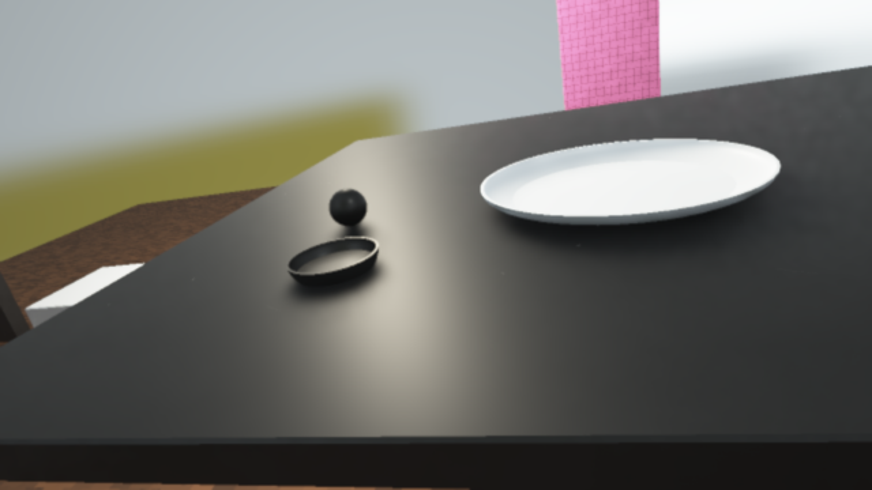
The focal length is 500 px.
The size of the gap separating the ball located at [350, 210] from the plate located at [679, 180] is 11.9 centimetres.
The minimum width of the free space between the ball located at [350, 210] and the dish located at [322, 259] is 6.0 centimetres.
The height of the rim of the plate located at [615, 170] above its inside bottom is 1.7 centimetres.
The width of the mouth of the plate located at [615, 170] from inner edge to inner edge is 25.7 centimetres.
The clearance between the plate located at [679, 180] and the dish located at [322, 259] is 11.0 centimetres.
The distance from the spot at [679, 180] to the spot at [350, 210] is 31.9 centimetres.
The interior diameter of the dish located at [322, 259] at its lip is 7.3 centimetres.
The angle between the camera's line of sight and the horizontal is 20°.
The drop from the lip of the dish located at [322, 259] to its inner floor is 1.0 centimetres.
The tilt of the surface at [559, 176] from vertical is 88°.
